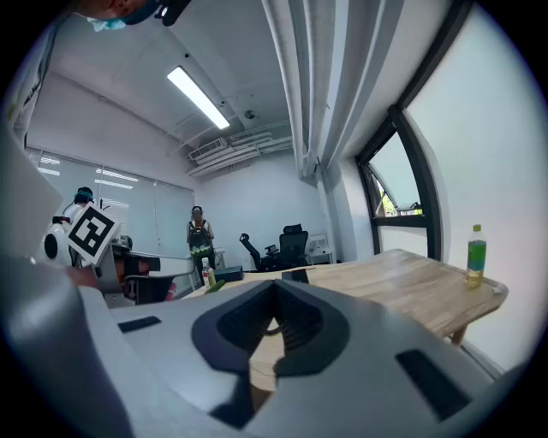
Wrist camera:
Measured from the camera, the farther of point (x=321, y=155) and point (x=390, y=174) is point (x=321, y=155).
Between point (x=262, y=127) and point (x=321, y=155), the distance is 4.5 feet.
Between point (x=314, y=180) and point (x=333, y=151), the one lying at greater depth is point (x=314, y=180).
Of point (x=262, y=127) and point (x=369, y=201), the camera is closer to point (x=369, y=201).
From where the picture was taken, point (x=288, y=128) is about 8.0 feet away.
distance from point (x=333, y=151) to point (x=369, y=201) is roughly 2.7 feet
